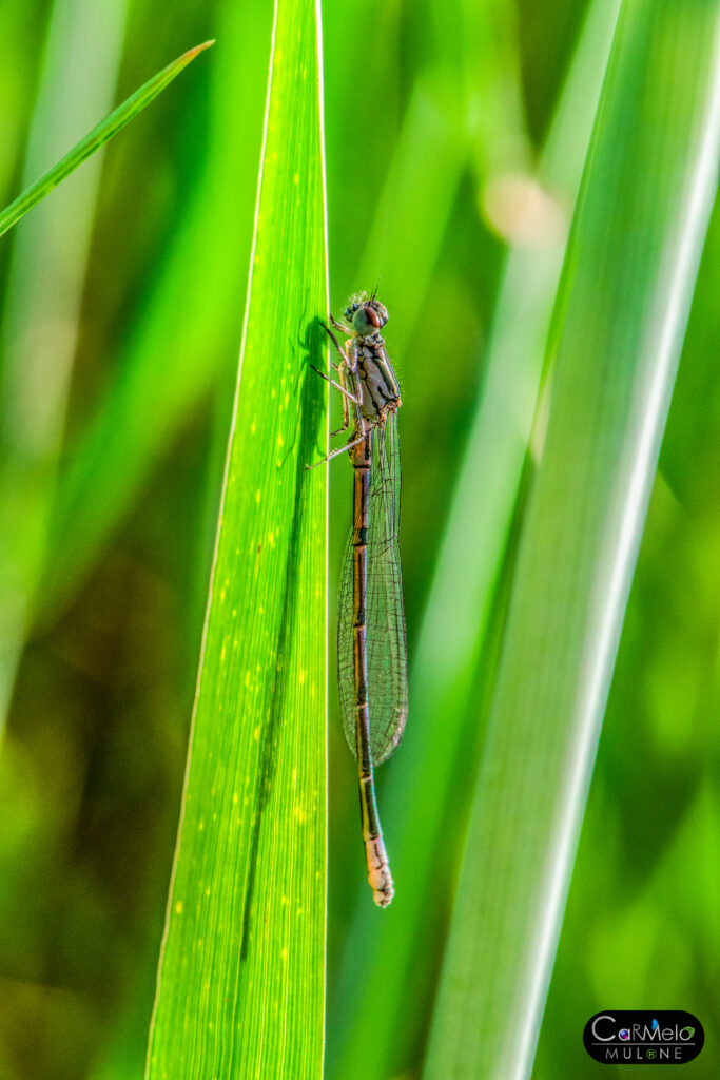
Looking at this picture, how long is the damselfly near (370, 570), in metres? 0.033 m
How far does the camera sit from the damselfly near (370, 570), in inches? 2.0 in
